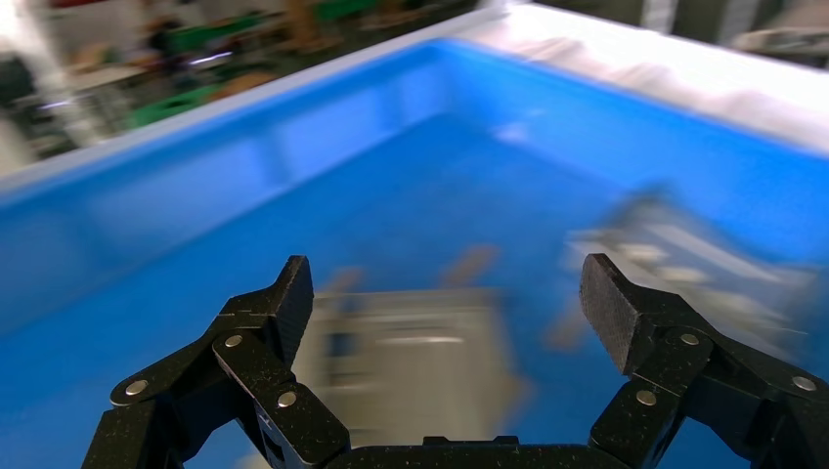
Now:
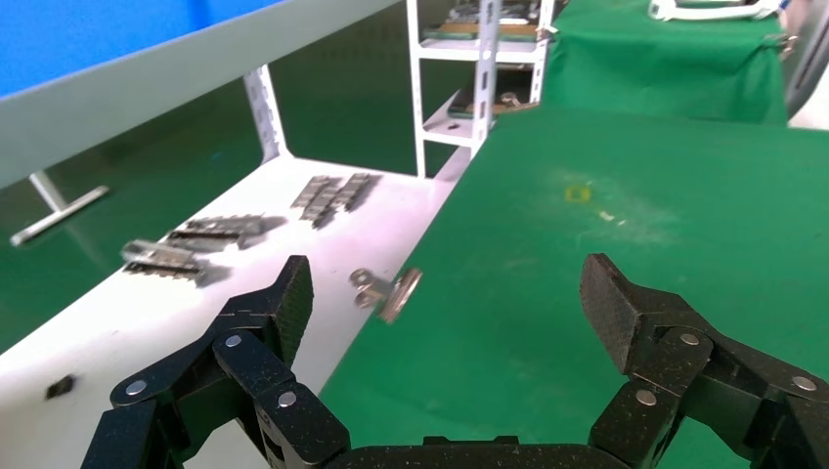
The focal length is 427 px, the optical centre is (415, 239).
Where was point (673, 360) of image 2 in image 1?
on the gripper
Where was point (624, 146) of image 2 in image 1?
out of view
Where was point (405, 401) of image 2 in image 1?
out of view
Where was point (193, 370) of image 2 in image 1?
on the gripper
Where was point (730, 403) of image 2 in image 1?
on the gripper
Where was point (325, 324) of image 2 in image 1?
out of view
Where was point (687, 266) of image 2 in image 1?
out of view
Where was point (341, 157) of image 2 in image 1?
hidden
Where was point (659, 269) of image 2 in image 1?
out of view
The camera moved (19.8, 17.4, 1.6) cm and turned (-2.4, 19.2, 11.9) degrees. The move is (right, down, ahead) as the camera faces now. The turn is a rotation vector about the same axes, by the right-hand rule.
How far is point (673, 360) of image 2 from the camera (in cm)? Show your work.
Same point in image 1: it moves with the camera, so can't triangulate
Depth ≈ 9.6 cm
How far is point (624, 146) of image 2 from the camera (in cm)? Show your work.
Same point in image 1: out of view, so can't triangulate
Depth ≈ 59.1 cm
